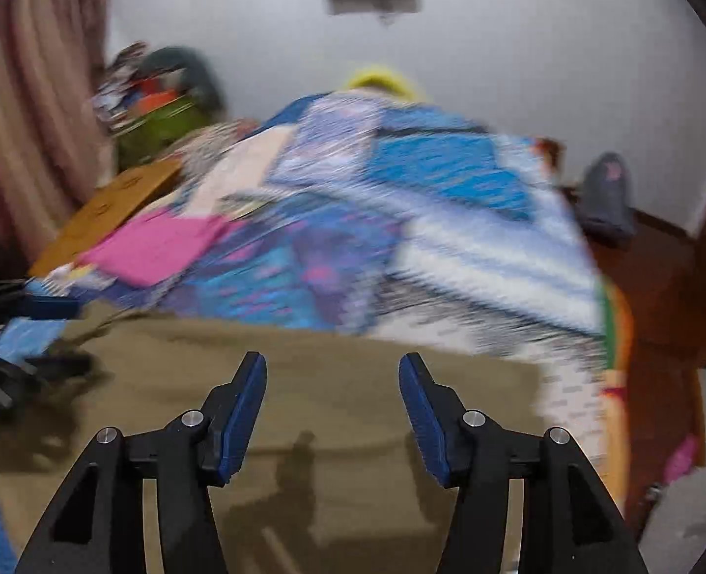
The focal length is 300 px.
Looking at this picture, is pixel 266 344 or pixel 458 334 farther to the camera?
pixel 458 334

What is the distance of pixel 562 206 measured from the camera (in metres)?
0.353

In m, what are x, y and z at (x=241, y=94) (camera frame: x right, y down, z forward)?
(-0.607, -1.095, 1.383)

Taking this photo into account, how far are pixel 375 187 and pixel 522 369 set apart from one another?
0.801 feet

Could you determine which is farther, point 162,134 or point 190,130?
point 190,130

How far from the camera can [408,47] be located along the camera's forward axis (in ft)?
3.433

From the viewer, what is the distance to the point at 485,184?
356 mm

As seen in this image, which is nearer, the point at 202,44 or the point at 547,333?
the point at 547,333

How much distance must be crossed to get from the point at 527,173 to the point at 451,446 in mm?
454

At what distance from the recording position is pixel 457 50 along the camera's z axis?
992mm

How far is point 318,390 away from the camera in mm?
190

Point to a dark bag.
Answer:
(605, 197)

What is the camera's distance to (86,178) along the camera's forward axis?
1.147m

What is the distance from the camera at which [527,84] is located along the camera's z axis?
0.991m

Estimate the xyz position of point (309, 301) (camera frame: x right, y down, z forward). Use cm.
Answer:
(-3.9, 1.3, 27.0)

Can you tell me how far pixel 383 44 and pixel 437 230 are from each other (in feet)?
4.243

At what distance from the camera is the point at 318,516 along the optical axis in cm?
13.1

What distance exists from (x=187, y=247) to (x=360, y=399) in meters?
0.323
